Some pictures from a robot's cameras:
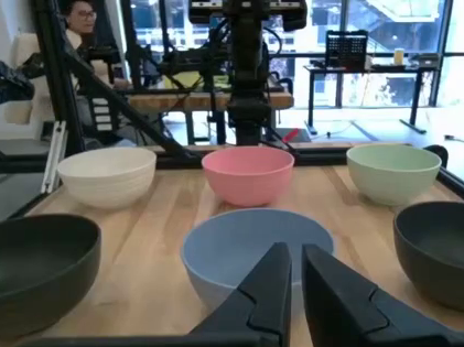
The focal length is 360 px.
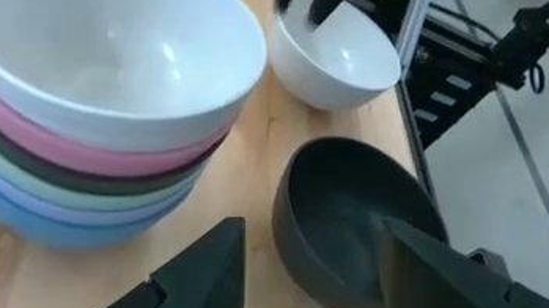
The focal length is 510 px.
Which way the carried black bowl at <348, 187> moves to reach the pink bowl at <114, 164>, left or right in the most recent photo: left.
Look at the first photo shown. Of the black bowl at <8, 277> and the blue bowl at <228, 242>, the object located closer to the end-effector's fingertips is the blue bowl.
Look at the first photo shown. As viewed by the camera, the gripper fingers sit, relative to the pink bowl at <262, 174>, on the right.
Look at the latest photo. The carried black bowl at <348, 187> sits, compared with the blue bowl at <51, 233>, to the right in the photo.
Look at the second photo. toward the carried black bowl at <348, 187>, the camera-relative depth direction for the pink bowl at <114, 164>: farther
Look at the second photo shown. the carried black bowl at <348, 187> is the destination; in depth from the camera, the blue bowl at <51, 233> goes farther
